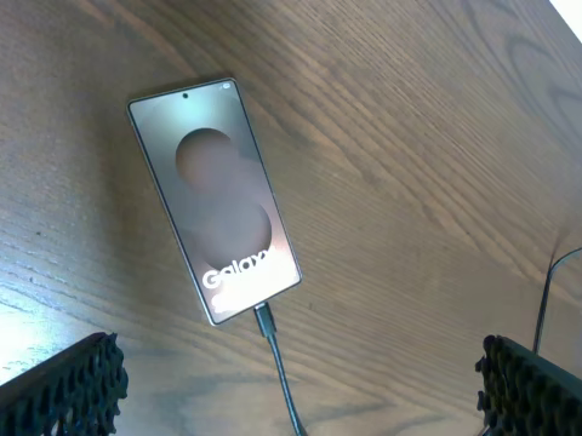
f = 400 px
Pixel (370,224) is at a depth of 14.0 inches.
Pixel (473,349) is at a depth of 16.8 inches.
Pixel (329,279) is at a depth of 13.2 inches.
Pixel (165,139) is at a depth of 10.3 inches.
